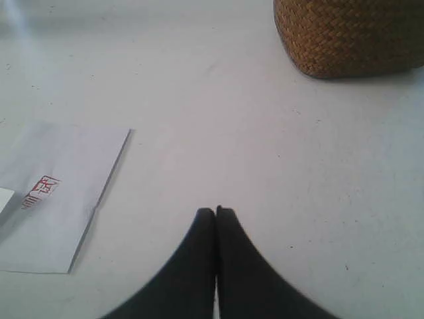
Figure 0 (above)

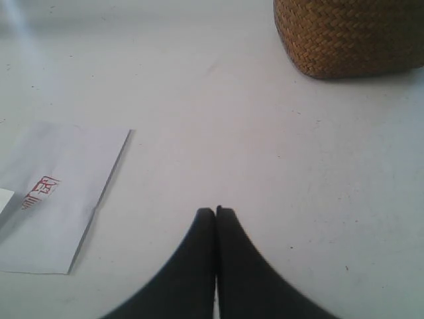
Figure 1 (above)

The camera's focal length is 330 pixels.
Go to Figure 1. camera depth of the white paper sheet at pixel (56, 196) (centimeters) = 28
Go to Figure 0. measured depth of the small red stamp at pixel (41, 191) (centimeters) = 28
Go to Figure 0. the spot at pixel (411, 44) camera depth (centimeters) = 35
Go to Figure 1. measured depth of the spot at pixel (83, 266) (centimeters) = 24
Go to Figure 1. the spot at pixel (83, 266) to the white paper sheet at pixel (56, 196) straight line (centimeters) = 7
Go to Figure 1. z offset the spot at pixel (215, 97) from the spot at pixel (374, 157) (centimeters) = 7
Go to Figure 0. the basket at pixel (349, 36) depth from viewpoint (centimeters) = 34
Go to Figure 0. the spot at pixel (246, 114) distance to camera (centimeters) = 36
